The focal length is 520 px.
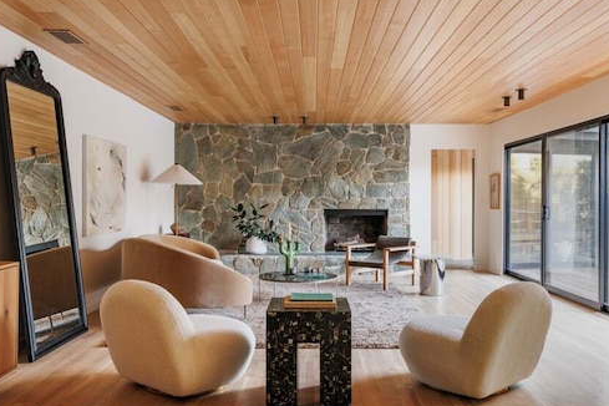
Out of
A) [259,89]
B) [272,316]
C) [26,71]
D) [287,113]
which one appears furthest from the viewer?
[287,113]

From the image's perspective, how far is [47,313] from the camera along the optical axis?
3881mm

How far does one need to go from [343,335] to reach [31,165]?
2.69 meters

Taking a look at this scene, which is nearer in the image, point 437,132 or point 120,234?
point 120,234

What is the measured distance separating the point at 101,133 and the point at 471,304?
430 centimetres

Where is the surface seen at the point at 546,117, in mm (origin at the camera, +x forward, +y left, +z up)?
(6314, -2946, 1040)

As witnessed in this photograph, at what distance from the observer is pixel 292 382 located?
2.75 metres

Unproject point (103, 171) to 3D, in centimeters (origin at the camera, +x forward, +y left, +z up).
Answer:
(526, 204, 32)

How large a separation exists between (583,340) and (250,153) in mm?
5341

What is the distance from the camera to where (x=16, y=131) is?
145 inches

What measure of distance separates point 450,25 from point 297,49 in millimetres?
1174

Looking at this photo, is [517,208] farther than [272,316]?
Yes

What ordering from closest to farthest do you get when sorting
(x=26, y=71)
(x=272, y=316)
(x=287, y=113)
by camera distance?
(x=272, y=316)
(x=26, y=71)
(x=287, y=113)

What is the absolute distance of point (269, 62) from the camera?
4.46 m

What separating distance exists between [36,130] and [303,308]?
259cm

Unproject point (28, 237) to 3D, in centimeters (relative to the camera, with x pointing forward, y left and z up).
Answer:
(371, 200, -25)

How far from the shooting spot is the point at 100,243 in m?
5.23

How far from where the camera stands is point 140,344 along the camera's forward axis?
2.87 metres

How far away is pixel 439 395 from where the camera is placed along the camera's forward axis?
3.00m

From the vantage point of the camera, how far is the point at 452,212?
9055mm

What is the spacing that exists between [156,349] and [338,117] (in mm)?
5200

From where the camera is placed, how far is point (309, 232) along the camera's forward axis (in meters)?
8.04

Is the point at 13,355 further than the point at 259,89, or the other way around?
the point at 259,89
